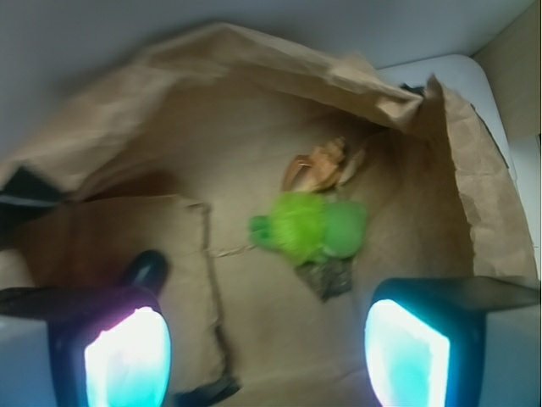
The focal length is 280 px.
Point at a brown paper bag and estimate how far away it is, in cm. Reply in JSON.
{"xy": [213, 109], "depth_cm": 18.0}
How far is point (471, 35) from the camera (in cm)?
17.4
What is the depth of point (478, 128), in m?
0.090
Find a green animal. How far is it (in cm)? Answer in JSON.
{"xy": [313, 229], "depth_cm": 16.9}
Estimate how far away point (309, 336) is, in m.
0.199
